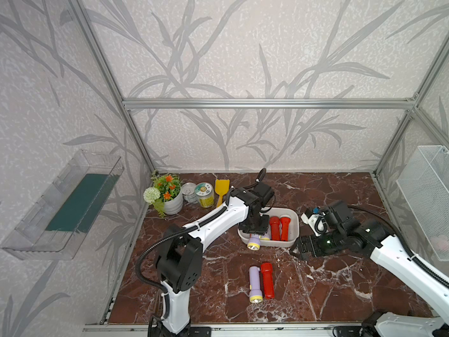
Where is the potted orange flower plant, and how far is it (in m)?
(166, 194), 0.969 m
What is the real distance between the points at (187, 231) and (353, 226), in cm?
40.4
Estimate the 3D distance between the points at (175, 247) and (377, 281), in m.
0.750
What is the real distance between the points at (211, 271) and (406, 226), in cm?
88.4
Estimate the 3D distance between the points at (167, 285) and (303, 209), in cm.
70.6
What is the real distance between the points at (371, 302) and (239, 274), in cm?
48.0
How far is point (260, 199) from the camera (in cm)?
70.9
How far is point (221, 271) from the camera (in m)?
0.900
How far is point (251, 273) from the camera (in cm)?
86.9
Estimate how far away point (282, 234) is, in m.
0.967
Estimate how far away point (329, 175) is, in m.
1.227
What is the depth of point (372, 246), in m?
0.507
